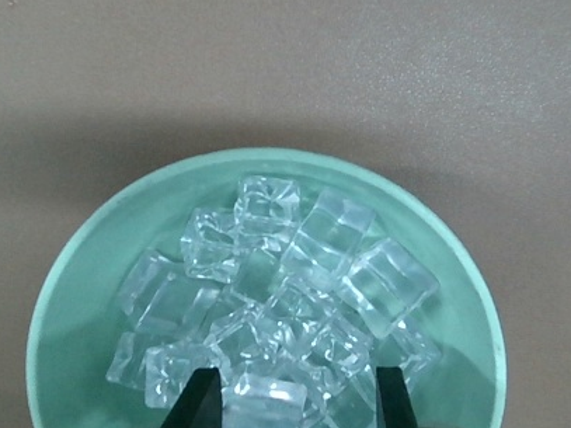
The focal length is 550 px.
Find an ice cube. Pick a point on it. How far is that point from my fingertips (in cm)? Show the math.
Where the fingertips would meet: pixel (297, 396), depth ~ 16.4 cm
Ice cube: pixel (387, 284), depth ~ 16.8 cm
Ahead = object depth - fingertip depth = 16.8 - 16.4 = 0.4 cm
Right of the fingertips ~ 2.8 cm
Down from the fingertips ~ -3.3 cm
Distance = sqrt(ahead**2 + right**2 + down**2) = sqrt(0.4**2 + 2.8**2 + (-3.3)**2) = 4.3 cm
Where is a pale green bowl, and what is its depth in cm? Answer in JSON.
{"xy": [79, 410], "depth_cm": 16.5}
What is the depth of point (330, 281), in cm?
16.8
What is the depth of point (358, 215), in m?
0.164
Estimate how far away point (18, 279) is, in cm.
20.0
